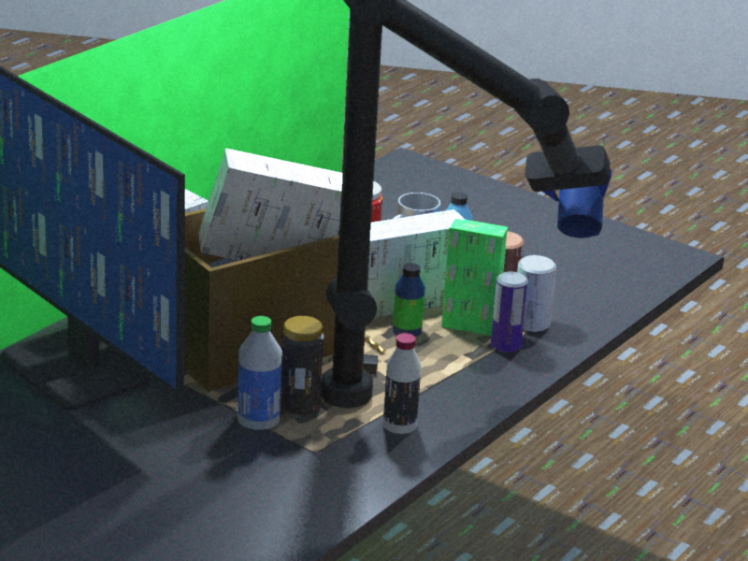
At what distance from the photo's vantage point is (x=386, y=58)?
604.5cm

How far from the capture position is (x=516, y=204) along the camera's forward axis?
3697 millimetres

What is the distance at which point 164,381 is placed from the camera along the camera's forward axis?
2821mm

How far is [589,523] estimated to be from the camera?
380.7 centimetres

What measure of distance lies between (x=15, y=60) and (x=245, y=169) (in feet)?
10.39

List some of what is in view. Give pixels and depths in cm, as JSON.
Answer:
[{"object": "can", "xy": [538, 292], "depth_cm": 318.5}]

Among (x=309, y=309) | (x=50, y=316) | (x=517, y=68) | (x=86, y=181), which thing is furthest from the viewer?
(x=517, y=68)

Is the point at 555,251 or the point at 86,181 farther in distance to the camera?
the point at 555,251

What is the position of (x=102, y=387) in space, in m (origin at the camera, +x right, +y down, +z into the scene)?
(-0.437, 0.172, 2.974)

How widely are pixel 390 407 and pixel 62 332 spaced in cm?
60.7

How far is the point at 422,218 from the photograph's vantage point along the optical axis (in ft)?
10.67

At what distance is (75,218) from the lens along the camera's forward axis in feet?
9.50

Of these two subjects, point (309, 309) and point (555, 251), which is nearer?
point (309, 309)

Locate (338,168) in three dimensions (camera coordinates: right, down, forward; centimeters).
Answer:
(-7.9, -24.5, 404.5)

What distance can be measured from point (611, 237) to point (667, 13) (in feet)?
8.00

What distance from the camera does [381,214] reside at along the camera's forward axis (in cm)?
350.8

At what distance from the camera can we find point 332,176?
3.02 metres

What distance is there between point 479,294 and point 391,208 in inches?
20.41
